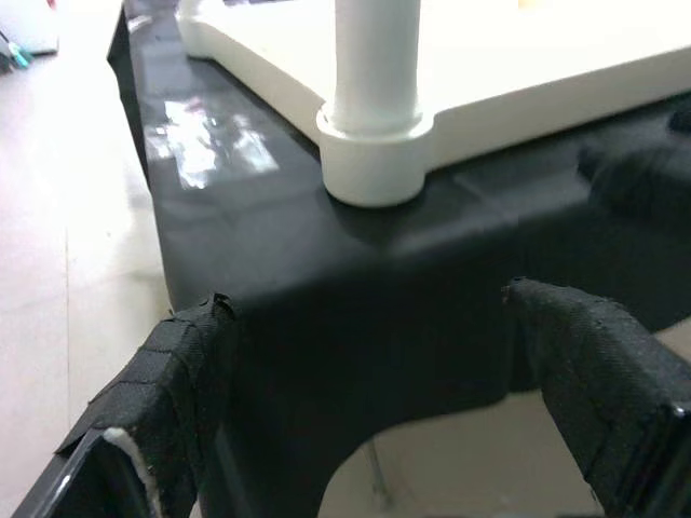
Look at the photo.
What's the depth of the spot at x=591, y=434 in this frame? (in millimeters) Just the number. 73
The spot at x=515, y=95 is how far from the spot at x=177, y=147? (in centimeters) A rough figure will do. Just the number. 19
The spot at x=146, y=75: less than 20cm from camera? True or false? false
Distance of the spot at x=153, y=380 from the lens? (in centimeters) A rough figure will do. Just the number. 7
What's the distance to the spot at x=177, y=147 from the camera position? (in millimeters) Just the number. 248
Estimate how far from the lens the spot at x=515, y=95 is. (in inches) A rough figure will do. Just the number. 9
